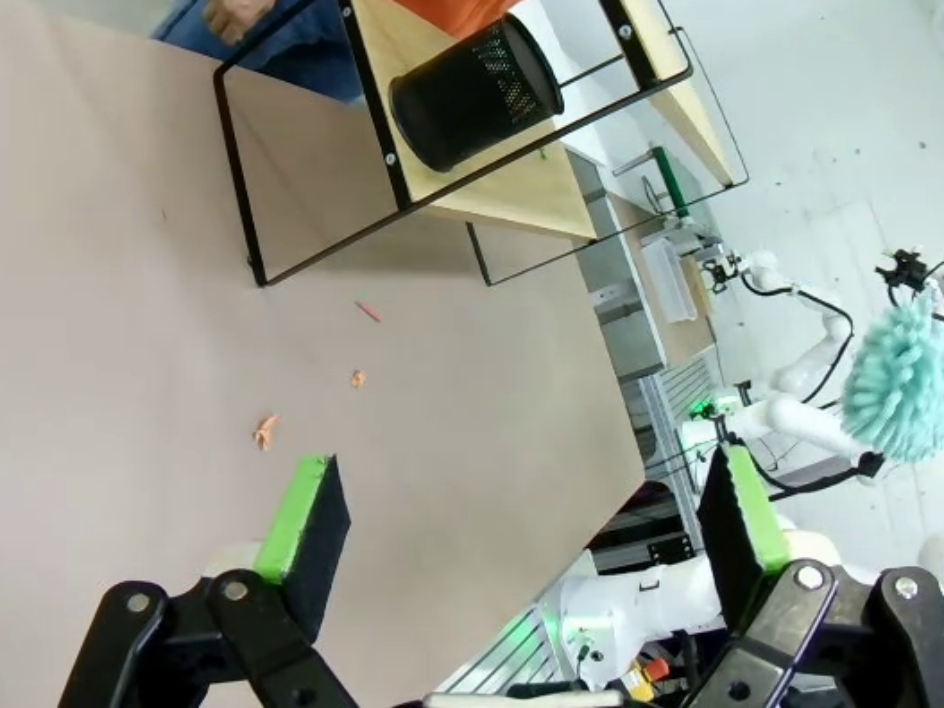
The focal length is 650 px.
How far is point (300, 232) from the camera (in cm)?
63.5
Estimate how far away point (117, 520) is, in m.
0.35
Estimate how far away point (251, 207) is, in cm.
57.9
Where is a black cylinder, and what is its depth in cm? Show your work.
Pixel: (488, 88)
Opposite edges: (401, 132), (544, 58)
Size in the image = √((544 - 401)² + (132 - 58)²) = 161 px
Physical size ≈ 10.8 cm
Depth = focal length × physical size / size in the image = 650 × 10.8 / 161 = 43.6 cm
